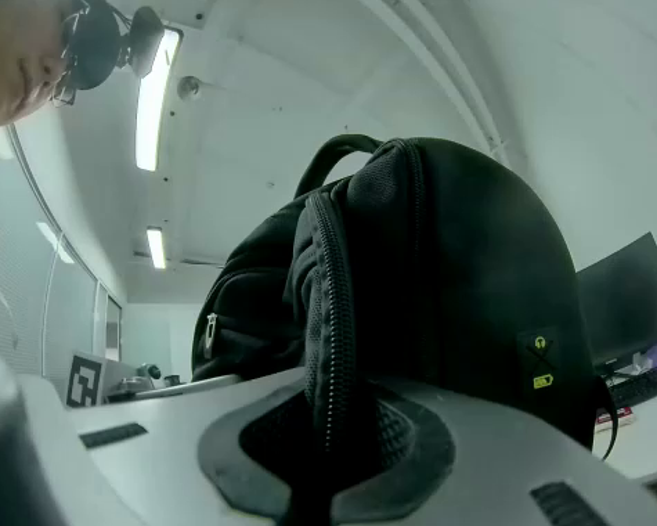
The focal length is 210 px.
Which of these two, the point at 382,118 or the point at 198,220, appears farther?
the point at 198,220

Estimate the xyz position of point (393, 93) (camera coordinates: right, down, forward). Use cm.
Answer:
(66.2, -178.9, 179.6)

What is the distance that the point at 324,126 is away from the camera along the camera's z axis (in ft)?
6.93

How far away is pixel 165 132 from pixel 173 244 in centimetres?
243.7

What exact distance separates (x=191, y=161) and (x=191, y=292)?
2.81m

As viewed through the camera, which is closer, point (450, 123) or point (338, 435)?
point (338, 435)

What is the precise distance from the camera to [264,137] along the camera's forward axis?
213.1 centimetres

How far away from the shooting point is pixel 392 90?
176.3 centimetres

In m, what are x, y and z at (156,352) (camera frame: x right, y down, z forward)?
(-3.248, 1.645, 3.128)

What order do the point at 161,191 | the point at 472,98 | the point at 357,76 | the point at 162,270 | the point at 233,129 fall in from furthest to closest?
1. the point at 162,270
2. the point at 161,191
3. the point at 233,129
4. the point at 357,76
5. the point at 472,98

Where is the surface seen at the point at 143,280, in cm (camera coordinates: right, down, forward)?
(-363.8, 30.9, 334.3)

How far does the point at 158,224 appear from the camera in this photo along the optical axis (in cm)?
308.5

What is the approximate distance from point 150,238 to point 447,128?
159.98 inches

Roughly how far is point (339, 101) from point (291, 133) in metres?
0.63

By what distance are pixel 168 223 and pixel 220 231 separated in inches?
36.81

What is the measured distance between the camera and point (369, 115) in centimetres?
203.1

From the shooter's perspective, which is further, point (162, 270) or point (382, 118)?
point (162, 270)

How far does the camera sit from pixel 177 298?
12.147 ft

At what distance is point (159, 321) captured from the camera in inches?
131.24

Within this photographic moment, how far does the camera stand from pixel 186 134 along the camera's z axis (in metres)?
1.88

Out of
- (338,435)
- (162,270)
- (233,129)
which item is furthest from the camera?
(162,270)

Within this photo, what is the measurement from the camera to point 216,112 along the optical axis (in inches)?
68.68

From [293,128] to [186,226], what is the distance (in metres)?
2.53
